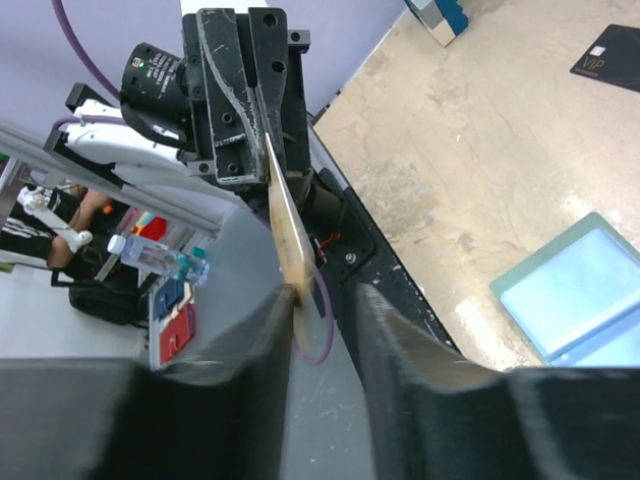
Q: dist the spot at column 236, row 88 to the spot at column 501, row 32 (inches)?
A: 16.0 inches
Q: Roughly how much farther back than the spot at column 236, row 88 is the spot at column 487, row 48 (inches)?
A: 10.6 inches
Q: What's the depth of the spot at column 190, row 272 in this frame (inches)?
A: 31.4 inches
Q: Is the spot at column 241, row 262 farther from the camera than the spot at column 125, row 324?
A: no
